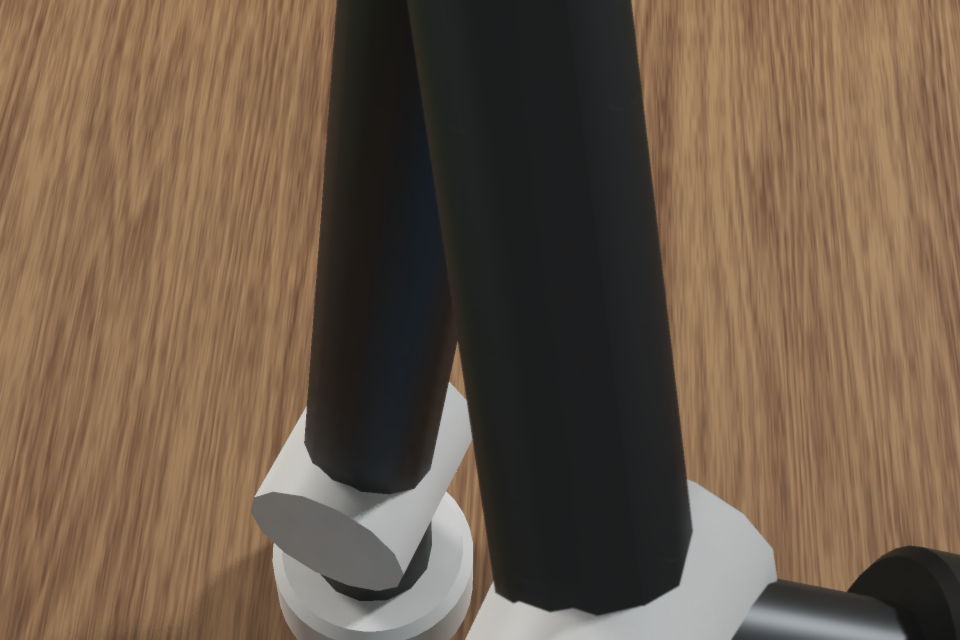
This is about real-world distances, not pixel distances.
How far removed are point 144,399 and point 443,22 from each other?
45.8 centimetres

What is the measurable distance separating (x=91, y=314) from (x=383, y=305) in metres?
0.327

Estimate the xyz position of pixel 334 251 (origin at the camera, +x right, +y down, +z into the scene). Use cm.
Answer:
(-4.1, -1.9, 51.0)

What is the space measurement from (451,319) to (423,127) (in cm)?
10.5

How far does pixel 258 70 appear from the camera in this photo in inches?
35.01

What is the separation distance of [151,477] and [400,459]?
0.647ft

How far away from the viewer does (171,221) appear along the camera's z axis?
83.9 centimetres

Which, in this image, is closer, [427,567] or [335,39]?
[335,39]

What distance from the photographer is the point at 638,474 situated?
382 mm

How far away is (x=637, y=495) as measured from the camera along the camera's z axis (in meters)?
0.382

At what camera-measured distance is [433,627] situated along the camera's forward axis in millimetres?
699

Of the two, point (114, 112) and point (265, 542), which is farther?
point (114, 112)

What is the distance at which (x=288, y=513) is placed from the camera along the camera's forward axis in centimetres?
63.5

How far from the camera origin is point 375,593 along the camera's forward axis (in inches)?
27.28

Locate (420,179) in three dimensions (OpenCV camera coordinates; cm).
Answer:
(-1.5, -3.6, 46.4)

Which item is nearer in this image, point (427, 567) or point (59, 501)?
point (427, 567)

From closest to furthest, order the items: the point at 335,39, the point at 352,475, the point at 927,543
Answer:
the point at 335,39 → the point at 352,475 → the point at 927,543

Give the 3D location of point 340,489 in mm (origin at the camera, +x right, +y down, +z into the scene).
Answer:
(-47, 57, 620)

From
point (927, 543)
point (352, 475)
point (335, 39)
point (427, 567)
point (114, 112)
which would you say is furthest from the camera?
point (114, 112)

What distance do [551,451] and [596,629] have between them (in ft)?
0.130

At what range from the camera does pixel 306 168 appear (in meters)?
0.856

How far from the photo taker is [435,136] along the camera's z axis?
37.4cm
